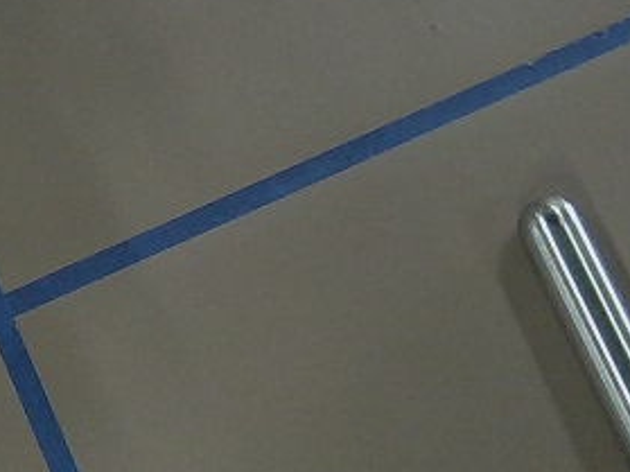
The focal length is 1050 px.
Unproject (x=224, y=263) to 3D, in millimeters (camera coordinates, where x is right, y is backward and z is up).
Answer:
(-35, -407, -11)

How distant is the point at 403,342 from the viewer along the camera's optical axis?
411 millimetres

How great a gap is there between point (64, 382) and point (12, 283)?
0.04 meters

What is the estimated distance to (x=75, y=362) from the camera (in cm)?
39.4

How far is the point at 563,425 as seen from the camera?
0.41 m

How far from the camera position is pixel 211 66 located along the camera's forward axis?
16.44 inches

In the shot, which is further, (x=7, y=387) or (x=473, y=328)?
(x=473, y=328)

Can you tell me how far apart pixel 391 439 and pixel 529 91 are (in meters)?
0.15

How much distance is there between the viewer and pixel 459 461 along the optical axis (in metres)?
0.41

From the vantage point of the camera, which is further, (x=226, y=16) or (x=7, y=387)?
(x=226, y=16)

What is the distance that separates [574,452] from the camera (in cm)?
41.3

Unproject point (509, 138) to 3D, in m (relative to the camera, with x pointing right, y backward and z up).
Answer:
(0.076, -0.428, 0.039)

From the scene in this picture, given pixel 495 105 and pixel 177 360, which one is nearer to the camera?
pixel 177 360

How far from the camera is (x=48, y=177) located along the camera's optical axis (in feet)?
1.32

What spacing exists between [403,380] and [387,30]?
14.0cm

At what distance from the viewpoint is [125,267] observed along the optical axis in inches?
15.81

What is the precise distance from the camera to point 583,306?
412mm

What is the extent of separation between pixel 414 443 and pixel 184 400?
0.293ft

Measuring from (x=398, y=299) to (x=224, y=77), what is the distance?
11.1cm

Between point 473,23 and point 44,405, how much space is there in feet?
0.75

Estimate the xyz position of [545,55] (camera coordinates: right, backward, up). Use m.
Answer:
(0.092, -0.435, 0.073)
